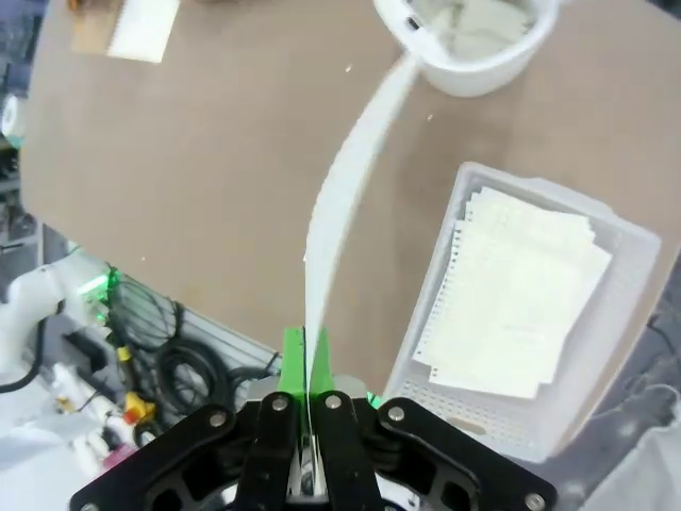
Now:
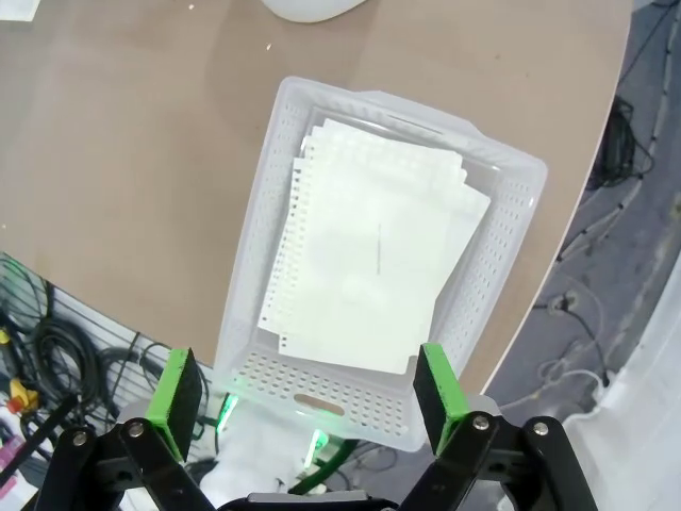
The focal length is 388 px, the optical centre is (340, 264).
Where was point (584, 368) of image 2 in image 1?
[665, 383]
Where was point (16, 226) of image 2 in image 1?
[160, 260]
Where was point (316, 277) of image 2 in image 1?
[469, 319]
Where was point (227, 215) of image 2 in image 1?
[391, 265]
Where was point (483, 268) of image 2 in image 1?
[605, 315]
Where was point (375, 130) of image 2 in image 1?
[522, 197]
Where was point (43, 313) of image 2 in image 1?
[170, 333]
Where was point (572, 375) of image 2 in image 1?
[654, 389]
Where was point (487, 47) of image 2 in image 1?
[612, 122]
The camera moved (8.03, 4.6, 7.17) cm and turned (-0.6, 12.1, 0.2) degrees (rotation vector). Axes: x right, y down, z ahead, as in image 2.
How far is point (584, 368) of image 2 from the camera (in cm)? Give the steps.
Match in image 1: (665, 383)
Lens distortion: too large to triangulate
Estimated depth ≈ 128.4 cm
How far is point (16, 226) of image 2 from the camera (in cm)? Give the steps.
Match in image 1: (160, 260)
Lens distortion: too large to triangulate
Estimated depth ≈ 42.8 cm
